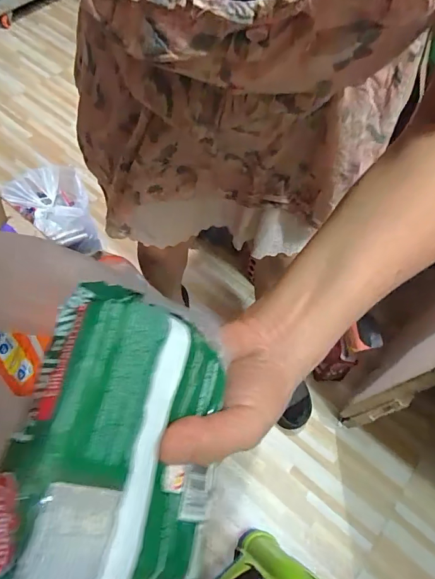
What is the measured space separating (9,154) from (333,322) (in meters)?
1.354

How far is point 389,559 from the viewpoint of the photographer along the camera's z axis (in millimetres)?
851

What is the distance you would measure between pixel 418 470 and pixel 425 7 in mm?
1030

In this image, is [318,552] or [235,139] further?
[318,552]

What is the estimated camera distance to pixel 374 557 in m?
0.853

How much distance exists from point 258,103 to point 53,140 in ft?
4.553

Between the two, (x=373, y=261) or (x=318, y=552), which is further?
(x=318, y=552)

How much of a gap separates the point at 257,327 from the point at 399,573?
3.034 ft

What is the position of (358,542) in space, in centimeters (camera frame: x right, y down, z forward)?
(31.8, 57.7, 86.0)

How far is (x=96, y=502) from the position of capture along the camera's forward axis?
13.2cm

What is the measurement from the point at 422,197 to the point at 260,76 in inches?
5.16

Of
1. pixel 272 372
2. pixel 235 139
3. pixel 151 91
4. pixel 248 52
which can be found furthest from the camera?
pixel 235 139

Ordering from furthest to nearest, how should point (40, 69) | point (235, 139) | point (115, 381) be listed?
point (40, 69) > point (235, 139) > point (115, 381)

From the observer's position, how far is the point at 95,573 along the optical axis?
129 millimetres

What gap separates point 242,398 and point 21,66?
5.555ft

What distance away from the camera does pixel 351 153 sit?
448mm

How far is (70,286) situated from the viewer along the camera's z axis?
69.8 centimetres

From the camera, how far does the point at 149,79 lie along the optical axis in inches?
13.98

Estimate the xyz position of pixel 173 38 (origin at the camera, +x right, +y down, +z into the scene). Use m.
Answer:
(-0.026, -0.142, 0.226)

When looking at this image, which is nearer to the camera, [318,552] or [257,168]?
[257,168]

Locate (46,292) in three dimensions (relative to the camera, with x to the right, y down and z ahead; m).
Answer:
(-0.311, 0.006, 0.664)

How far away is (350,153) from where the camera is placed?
1.467 ft

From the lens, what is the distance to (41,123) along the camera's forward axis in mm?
1447
